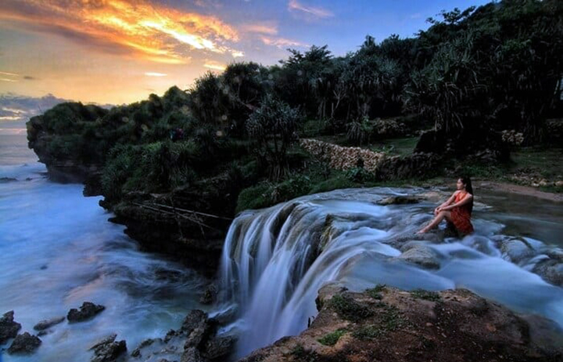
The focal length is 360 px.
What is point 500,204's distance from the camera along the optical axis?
1230 centimetres

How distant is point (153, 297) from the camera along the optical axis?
1641 cm

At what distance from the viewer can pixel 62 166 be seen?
4638 centimetres

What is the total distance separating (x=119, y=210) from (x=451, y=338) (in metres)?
24.6

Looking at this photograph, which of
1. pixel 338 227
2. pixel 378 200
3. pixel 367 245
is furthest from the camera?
pixel 378 200

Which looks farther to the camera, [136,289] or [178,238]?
[178,238]

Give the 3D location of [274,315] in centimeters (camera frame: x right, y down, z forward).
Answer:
(-19, 386, 1024)

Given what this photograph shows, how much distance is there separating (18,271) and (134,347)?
12.3m

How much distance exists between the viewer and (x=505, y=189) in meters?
14.8

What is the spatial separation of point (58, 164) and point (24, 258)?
29245mm

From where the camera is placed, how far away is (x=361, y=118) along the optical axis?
93.0 feet

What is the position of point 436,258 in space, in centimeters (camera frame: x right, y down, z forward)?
(341, 169, 782)

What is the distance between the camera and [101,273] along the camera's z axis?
1898cm

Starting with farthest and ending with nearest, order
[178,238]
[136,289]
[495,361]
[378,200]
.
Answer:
[178,238]
[136,289]
[378,200]
[495,361]

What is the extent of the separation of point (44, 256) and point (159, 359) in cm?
1540

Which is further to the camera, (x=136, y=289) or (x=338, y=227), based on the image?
(x=136, y=289)

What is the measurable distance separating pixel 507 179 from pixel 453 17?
3646 cm

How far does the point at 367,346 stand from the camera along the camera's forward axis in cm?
438

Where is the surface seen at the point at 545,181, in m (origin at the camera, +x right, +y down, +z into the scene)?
(11.14, 0.02, 15.02)

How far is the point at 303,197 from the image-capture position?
16031 mm

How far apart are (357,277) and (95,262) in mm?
18807

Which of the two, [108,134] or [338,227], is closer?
[338,227]

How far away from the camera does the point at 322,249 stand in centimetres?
1019
